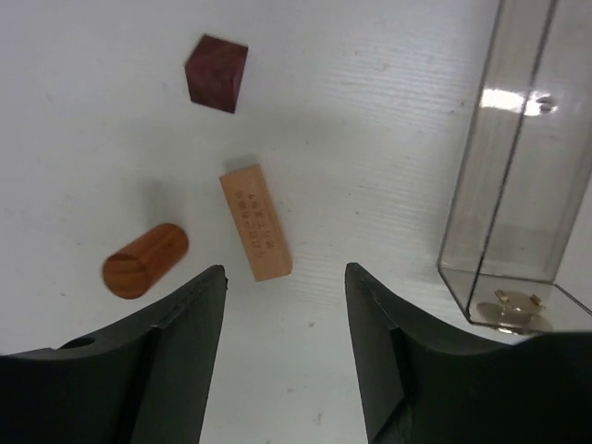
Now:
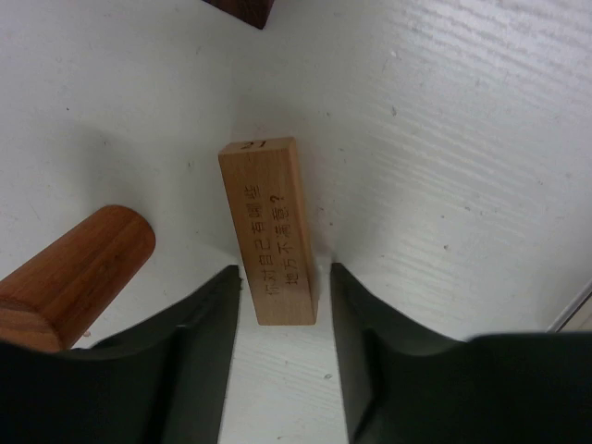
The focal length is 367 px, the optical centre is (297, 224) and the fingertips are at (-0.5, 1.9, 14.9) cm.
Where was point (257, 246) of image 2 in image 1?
[247, 227]
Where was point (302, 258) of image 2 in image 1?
[273, 230]
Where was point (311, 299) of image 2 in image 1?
[283, 256]
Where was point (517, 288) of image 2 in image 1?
[406, 231]
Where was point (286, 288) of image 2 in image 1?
[267, 251]
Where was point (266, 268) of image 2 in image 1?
[254, 240]
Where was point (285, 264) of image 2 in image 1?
[264, 235]
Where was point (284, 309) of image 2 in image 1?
[269, 266]
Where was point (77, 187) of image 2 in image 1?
[141, 215]
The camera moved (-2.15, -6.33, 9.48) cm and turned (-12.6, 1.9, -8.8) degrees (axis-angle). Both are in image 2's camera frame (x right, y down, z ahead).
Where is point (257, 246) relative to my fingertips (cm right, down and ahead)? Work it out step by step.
Same point in image 1: (247, 227)
Lens distortion: small
With the camera's turn undone = (247, 227) rotated by (12.6, -1.9, 8.8) degrees = (240, 136)
Disparity in y = 136 − 246 = -110 px
Pixels from centre = 136 − 224 = -88 px
Depth = (focal length × move down − pixels from centre × move ahead) / disparity = (367 × (-6.33) − (-88) × 9.48) / (-110) = (-2323.11 − (-834.24)) / (-110) = -1488.87 / (-110) = 13.5 cm
Right of the camera = (x − centre x) × depth / focal length = (257 − 297) × 13.5 / 367 = -1.5 cm
Down from the camera = (y − centre y) × depth / focal length = (246 − 224) × 13.5 / 367 = 0.8 cm
From the fingertips = (right, down, depth) − fingertips = (-1.5, 0.8, 13.5) − (-0.5, 1.9, 14.9) = (-1.0, -1.1, -1.4) cm
Would the fingertips close on that exact spot? no
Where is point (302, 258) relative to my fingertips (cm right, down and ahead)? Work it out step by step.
Same point in image 1: (273, 230)
Lens distortion: small
With the camera's turn undone = (273, 230) rotated by (12.6, -1.9, 8.8) degrees = (266, 144)
Disparity in y = 144 − 258 = -114 px
Pixels from centre = 144 − 224 = -80 px
Depth = (focal length × move down − pixels from centre × move ahead) / disparity = (367 × (-6.33) − (-80) × 9.48) / (-114) = (-2323.11 − (-758.4)) / (-114) = -1564.71 / (-114) = 13.7 cm
Right of the camera = (x − centre x) × depth / focal length = (302 − 297) × 13.7 / 367 = 0.2 cm
Down from the camera = (y − centre y) × depth / focal length = (258 − 224) × 13.7 / 367 = 1.3 cm
From the fingertips = (right, down, depth) − fingertips = (0.2, 1.3, 13.7) − (-0.5, 1.9, 14.9) = (0.7, -0.6, -1.2) cm
Would the fingertips close on that exact spot? maybe
